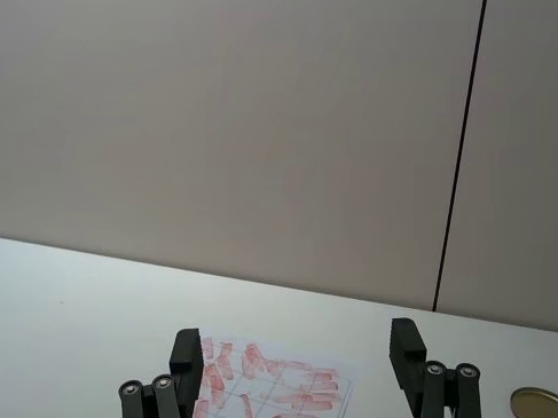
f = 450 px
[INFO] camera distance difference point (109,131) vs point (533,144) (meters): 0.158
[INFO] range to point (139,179) (meters): 0.698
[INFO] point (303,226) range from camera (meters): 0.647
[INFO] point (269,387) depth value (meters): 0.486
[INFO] distance between point (269,387) and point (533,144) (meters): 0.411
[INFO] sensor-to-point (443,26) distance (meters): 0.508
[INFO] camera depth of point (267,352) (meters): 0.541
